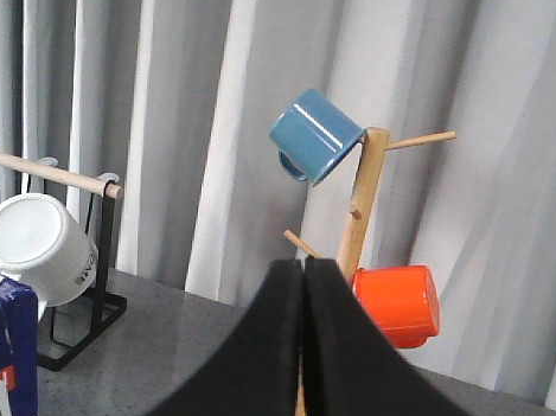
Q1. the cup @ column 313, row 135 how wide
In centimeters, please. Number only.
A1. 7.1

